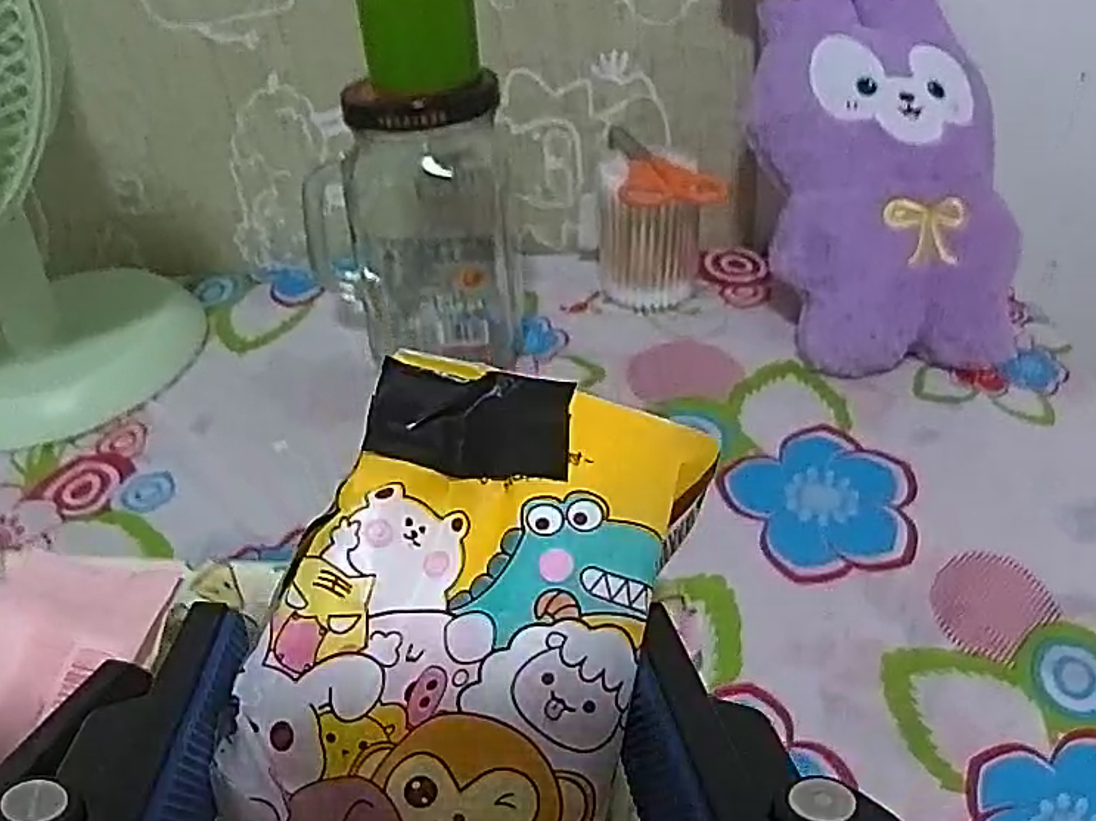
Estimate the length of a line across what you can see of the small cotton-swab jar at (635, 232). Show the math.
Actual span: about 5.2 cm
Edge pixels: (599, 232), (696, 232)
Span in pixels = 696 - 599 = 97 px
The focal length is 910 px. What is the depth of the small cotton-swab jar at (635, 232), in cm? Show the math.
Distance from the camera = focal length * actual span / span in pixels = 910 * 5.2 / 97 = 48.8 cm
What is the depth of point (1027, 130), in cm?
46.6
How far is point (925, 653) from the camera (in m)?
0.267
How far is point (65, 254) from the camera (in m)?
0.589
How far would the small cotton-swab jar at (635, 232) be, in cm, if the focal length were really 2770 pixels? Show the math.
Distance from the camera = focal length * actual span / span in pixels = 2770 * 5.2 / 97 = 148.5 cm
